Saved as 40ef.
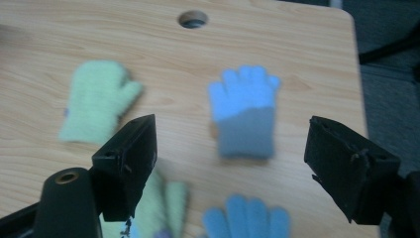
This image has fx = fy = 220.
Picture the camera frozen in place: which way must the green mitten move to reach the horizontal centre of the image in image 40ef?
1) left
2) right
2
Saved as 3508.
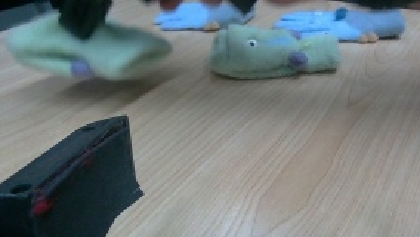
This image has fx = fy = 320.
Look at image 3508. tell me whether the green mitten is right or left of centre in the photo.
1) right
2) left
2
